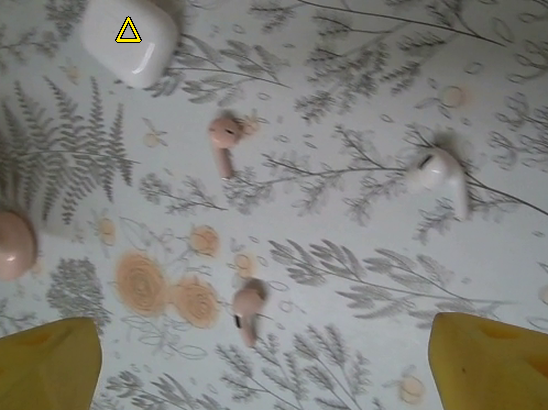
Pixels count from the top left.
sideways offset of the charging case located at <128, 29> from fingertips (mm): left 68
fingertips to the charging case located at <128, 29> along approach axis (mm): 164
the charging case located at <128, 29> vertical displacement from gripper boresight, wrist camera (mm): up 45
